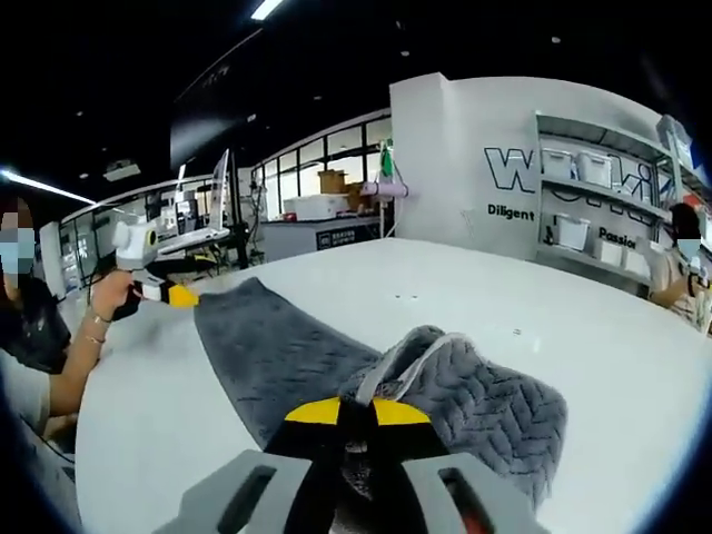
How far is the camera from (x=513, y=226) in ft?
7.148

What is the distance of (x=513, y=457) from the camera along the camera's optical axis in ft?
0.344

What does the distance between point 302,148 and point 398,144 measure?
302.8 centimetres

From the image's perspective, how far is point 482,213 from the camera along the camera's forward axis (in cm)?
237.1

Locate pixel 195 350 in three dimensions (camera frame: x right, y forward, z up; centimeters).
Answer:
(-24.1, 27.7, -9.5)

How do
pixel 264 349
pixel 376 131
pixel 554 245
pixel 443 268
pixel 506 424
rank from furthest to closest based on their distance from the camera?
pixel 376 131 → pixel 554 245 → pixel 443 268 → pixel 264 349 → pixel 506 424

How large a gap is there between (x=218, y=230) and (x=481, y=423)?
0.735 meters

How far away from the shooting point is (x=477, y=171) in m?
2.235

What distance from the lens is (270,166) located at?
5.234 meters

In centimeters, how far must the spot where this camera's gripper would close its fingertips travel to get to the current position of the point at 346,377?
11.8

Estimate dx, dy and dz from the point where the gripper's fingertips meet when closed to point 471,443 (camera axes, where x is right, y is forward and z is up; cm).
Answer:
(6.9, -0.4, -5.5)

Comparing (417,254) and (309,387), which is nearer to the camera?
(309,387)

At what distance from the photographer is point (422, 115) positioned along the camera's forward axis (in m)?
2.303

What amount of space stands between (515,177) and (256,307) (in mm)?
2832

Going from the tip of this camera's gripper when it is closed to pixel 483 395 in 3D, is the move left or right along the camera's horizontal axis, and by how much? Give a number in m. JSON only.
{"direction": "right", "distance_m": 0.086}

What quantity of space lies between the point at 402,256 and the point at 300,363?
59.1cm

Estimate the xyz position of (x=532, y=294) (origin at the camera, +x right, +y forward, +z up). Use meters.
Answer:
(0.409, 0.439, -0.018)

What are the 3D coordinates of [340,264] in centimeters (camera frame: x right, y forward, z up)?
(-5.0, 69.7, 6.7)

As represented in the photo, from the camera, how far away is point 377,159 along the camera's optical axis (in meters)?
3.694

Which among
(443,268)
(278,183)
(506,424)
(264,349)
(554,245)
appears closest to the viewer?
(506,424)

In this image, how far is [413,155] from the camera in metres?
2.575

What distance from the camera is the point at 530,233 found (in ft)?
6.773

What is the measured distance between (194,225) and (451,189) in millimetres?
5343

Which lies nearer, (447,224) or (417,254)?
(417,254)

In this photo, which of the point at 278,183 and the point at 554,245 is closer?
the point at 554,245

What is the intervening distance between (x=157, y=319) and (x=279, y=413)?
0.389 meters

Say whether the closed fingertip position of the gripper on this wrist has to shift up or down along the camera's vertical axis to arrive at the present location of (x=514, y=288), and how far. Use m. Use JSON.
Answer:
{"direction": "up", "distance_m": 0.051}
